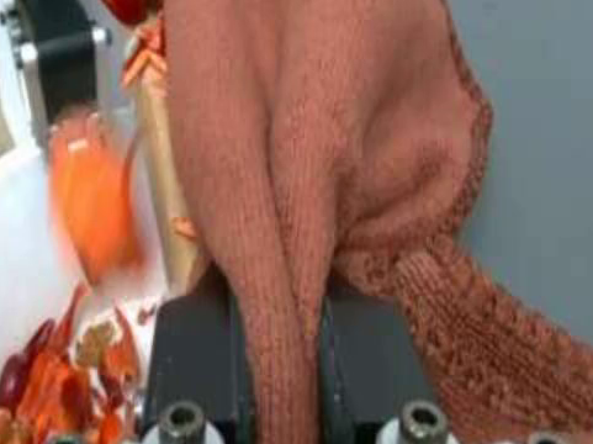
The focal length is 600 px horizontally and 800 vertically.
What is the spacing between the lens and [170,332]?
102 mm

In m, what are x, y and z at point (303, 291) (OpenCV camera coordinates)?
(0.001, 0.010, 0.111)

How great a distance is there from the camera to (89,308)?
12.45 inches

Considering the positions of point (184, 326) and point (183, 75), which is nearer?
point (184, 326)

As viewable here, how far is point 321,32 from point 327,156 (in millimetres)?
28

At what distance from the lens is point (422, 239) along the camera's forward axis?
0.507 feet

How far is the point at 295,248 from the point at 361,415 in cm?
3.4

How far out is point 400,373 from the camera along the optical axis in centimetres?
9.6

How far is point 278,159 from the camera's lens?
0.126 m

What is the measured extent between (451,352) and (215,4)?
0.083 m

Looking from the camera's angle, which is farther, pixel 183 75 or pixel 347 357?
pixel 183 75

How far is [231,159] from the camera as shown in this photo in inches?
4.74

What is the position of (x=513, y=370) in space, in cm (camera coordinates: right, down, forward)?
(4.9, 2.6, 14.4)

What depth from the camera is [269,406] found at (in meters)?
0.096

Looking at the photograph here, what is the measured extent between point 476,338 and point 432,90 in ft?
0.170

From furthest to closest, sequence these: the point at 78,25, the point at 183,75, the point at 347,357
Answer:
1. the point at 78,25
2. the point at 183,75
3. the point at 347,357

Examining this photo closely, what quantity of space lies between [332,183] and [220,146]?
2.4cm

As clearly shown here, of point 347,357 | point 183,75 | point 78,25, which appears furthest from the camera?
point 78,25

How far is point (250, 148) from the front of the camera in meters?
0.123

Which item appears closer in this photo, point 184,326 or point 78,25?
point 184,326

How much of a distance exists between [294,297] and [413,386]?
2.6 cm

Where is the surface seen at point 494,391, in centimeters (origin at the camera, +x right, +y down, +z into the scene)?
(4.4, 2.9, 14.2)

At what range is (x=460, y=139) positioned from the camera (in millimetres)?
171
